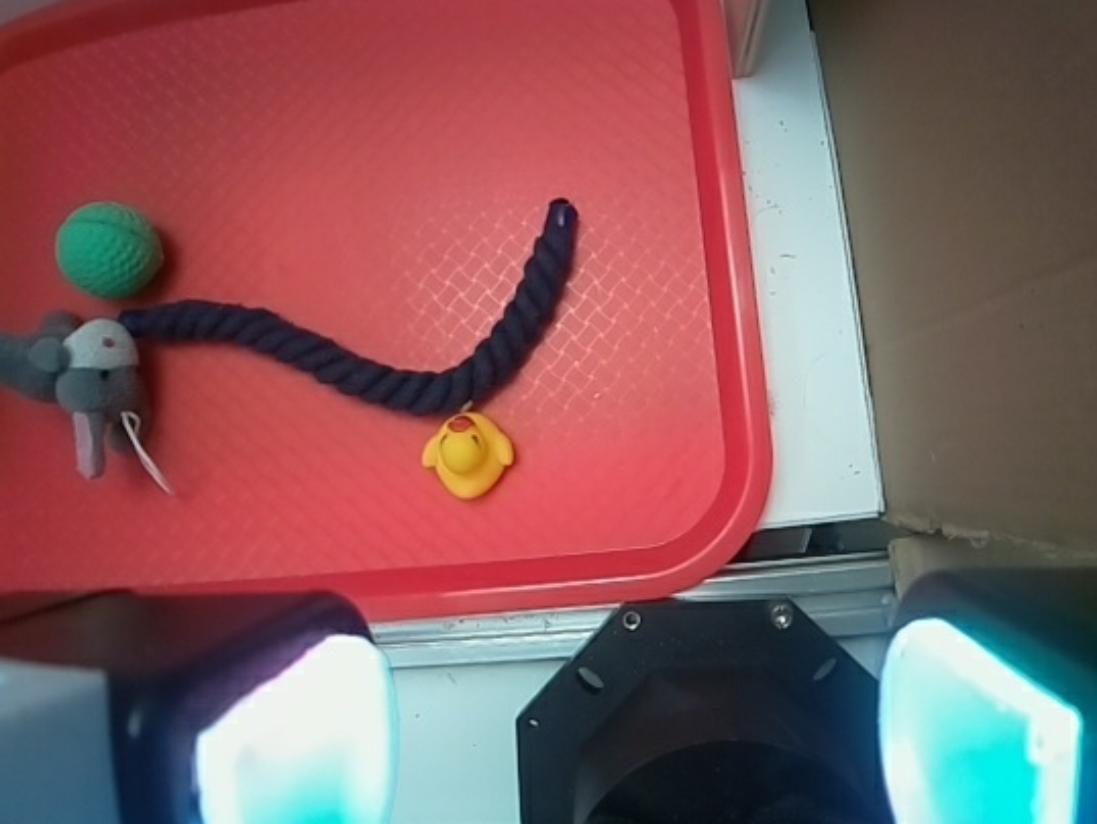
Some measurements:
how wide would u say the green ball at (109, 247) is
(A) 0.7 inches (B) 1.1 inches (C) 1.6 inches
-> C
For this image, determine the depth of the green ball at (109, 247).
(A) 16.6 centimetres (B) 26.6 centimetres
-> B
